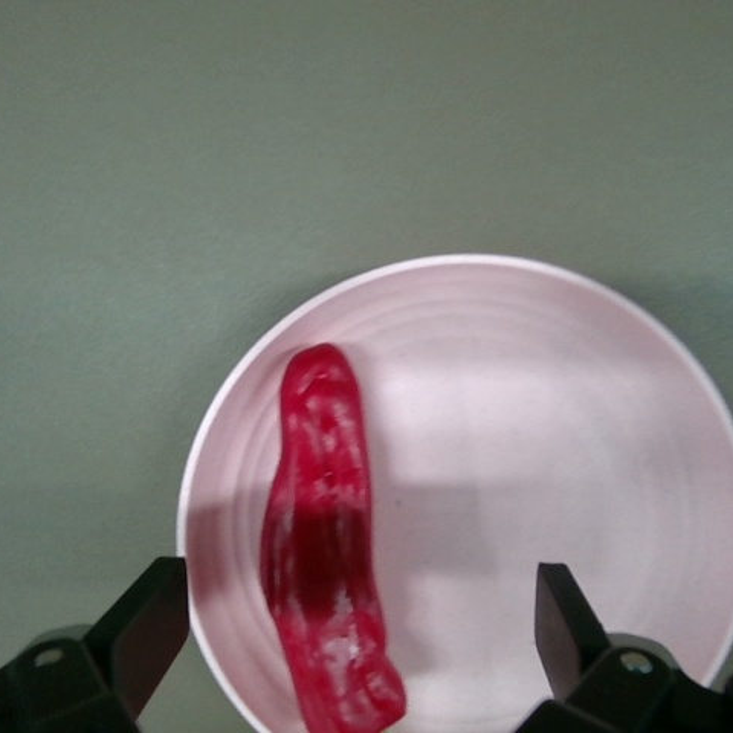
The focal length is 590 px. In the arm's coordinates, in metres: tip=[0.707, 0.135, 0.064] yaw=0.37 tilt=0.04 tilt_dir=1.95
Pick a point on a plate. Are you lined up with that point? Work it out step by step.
Plate: pixel (545, 428)
Where the gripper would land: (369, 555)
Offset right in the picture ≈ 0.065 m
Offset up in the picture ≈ 0.038 m
Picture right, in the arm's axes = (cos(yaw), sin(yaw)) = (cos(0.37), sin(0.37)) = (0.932, 0.362)
Picture up, in the arm's axes = (-sin(yaw), cos(yaw)) = (-0.362, 0.932)
Move = offset right × picture right + offset up × picture up = 0.065 × (0.932, 0.362) + 0.038 × (-0.362, 0.932) = (0.047, 0.059) m
Goal = tip + move = (0.707, 0.135) + (0.047, 0.059) = (0.754, 0.194) m
Distance to move = √(0.047² + 0.059²) = 0.075 m
Lined up (within 0.02 m)? 0.075 ≥ 0.02, so no
